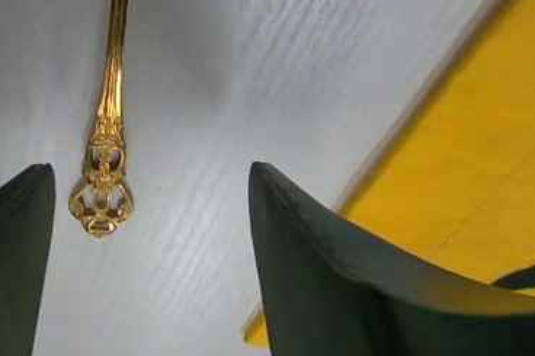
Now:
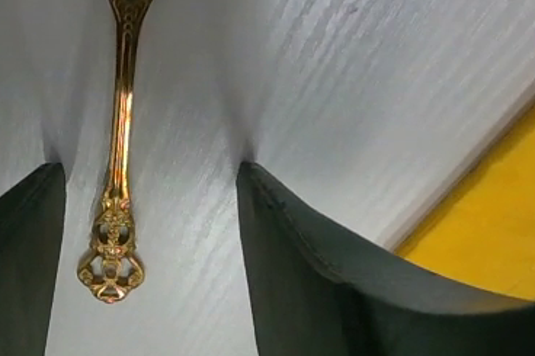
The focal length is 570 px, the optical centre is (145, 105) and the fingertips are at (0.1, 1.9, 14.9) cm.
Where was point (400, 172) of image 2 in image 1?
[374, 89]
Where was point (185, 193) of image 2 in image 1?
[174, 115]
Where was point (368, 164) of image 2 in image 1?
[344, 82]
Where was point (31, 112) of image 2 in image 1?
[26, 37]
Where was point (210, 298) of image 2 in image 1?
[197, 231]
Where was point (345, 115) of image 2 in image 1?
[322, 31]
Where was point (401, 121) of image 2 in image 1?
[373, 36]
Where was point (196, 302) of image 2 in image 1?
[185, 236]
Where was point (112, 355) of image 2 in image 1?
[101, 298]
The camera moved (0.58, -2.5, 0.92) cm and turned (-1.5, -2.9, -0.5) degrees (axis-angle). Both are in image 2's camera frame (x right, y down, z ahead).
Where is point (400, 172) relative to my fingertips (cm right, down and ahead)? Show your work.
Same point in image 1: (374, 89)
Lens distortion: small
With the camera's turn undone = (374, 89) rotated by (1.5, 2.9, 0.5) degrees = (409, 76)
Parallax in y = 76 - 172 = -96 px
Pixels from centre = 76 - 105 = -29 px
Depth = (focal length × move down - pixels from centre × move ahead) / parallax = (570 × (-2.5) - (-29) × 0.92) / (-96) = (-1425 - (-26.68)) / (-96) = -1398.32 / (-96) = 14.6 cm
Right of the camera = (x - centre x) × depth / focal length = (400 - 145) × 14.6 / 570 = 6.5 cm
Down from the camera = (y - centre y) × depth / focal length = (172 - 105) × 14.6 / 570 = 1.7 cm
Offset = (right, down, depth) - fingertips = (6.5, 1.7, 14.6) - (0.1, 1.9, 14.9) = (6.4, -0.2, -0.3) cm
If I closed now, would that point be between the fingertips? no
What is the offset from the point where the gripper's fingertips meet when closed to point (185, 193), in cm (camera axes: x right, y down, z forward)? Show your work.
Same point in image 1: (174, 115)
Lens distortion: small
With the camera's turn undone = (174, 115) rotated by (1.5, 2.9, 0.5) degrees = (203, 100)
Parallax in y = 100 - 193 = -93 px
Pixels from centre = 100 - 105 = -5 px
Depth = (focal length × move down - pixels from centre × move ahead) / parallax = (570 × (-2.5) - (-5) × 0.92) / (-93) = (-1425 - (-4.6)) / (-93) = -1420.4 / (-93) = 15.3 cm
Right of the camera = (x - centre x) × depth / focal length = (185 - 145) × 15.3 / 570 = 1.1 cm
Down from the camera = (y - centre y) × depth / focal length = (193 - 105) × 15.3 / 570 = 2.4 cm
Offset = (right, down, depth) - fingertips = (1.1, 2.4, 15.3) - (0.1, 1.9, 14.9) = (1.0, 0.5, 0.4) cm
If I closed now, would that point be between the fingertips? yes
